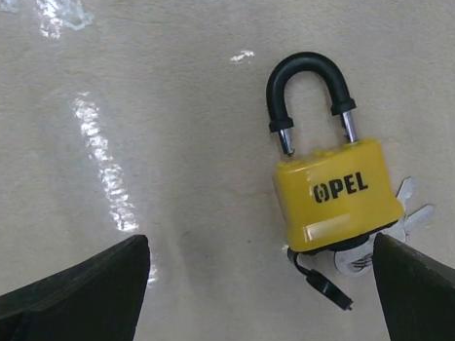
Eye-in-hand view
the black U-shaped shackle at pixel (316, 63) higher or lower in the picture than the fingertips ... Higher
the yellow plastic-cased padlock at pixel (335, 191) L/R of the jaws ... Right
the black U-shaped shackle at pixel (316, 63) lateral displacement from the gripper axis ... Right by 0.9 inches
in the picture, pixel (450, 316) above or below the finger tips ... Below
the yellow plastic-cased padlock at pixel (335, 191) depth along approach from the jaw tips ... 0.6 inches
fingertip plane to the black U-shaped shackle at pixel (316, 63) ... 2.3 inches
